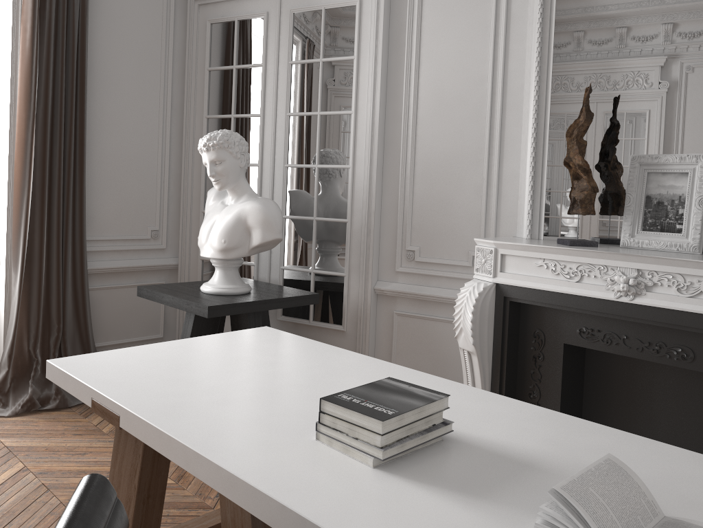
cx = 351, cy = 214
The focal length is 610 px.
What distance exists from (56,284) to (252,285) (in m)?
1.19

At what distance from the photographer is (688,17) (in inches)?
106

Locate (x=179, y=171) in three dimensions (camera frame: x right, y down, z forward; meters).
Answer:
(-1.26, -0.32, 4.46)

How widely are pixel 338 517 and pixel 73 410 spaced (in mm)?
3020

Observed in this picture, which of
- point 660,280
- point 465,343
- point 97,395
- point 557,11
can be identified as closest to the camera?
point 97,395

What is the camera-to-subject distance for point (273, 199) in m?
4.01

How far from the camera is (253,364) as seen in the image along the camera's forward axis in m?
2.03

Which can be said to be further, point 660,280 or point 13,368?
point 13,368

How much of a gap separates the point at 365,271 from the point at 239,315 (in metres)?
0.79

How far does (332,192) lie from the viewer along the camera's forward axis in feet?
12.4

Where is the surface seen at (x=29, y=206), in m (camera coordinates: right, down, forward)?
(-1.91, -0.05, 3.59)

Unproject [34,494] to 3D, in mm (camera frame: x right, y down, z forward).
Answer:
(-1348, 1189, 2581)

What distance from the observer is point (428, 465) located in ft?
4.33

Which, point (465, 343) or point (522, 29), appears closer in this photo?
point (465, 343)

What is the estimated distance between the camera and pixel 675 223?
2.66m

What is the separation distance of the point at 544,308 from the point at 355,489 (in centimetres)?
190

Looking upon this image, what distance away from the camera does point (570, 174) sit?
9.31 ft

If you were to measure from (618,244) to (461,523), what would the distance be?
2.13 meters

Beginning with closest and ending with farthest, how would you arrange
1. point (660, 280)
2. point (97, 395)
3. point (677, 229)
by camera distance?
point (97, 395), point (660, 280), point (677, 229)

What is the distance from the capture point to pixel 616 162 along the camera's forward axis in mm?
2890

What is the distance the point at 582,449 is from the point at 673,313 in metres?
1.17

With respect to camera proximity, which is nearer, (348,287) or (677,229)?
(677,229)

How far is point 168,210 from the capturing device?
441 centimetres
